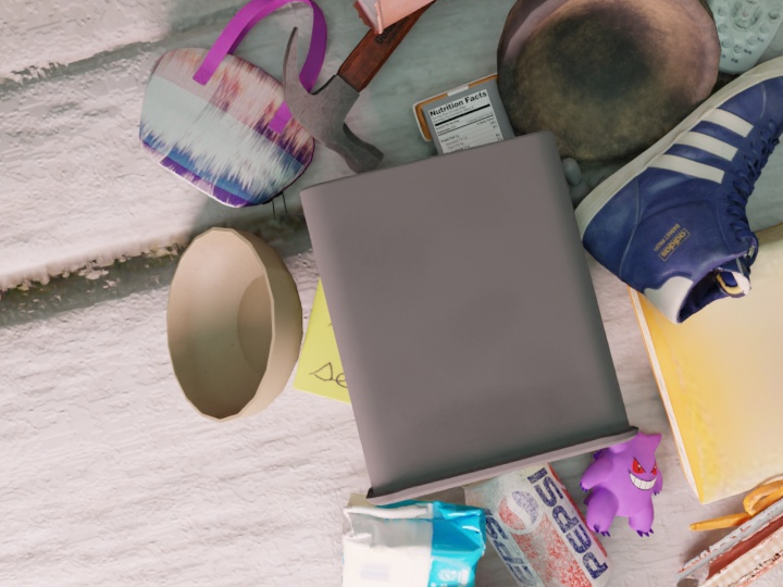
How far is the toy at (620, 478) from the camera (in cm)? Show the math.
Opposite edges: (639, 432), (639, 536)
Real size ≈ 8.8 cm
Apparent size = 536 - 432 = 104 px
Focal length ≈ 1000 px
Distance = focal length * real size / apparent size = 1000 * 8.8 / 104 = 84.6 cm
